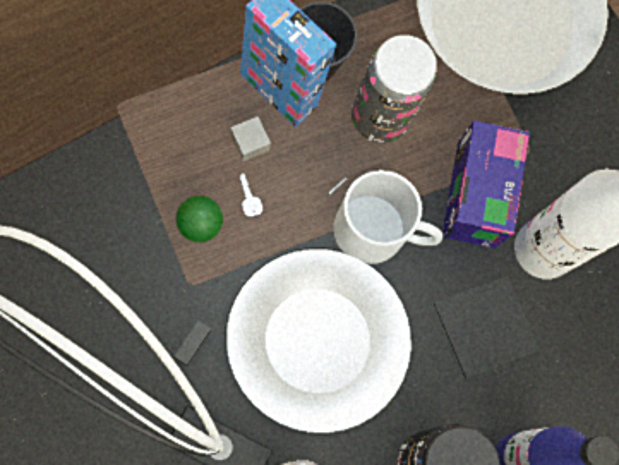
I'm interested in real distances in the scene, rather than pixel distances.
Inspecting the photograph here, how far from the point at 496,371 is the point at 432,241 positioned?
17.6 centimetres

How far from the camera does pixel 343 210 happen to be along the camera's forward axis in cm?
105.0

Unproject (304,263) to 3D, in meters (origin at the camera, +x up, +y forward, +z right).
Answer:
(-0.037, 1.102, -0.007)

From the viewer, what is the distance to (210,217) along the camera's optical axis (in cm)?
106.1

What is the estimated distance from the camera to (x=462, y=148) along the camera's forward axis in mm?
1141

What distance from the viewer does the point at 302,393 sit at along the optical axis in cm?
106.8

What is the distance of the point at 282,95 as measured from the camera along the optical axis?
1114 mm

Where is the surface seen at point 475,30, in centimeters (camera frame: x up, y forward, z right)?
(25.9, 121.8, 21.2)

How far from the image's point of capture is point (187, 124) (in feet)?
3.756

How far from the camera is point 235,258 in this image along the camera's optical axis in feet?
3.630

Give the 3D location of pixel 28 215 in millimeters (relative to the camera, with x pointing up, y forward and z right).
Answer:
(21, 1093, -343)

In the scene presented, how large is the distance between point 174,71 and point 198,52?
67mm

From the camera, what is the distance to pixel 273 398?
1056 mm

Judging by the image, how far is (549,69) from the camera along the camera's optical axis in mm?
1214
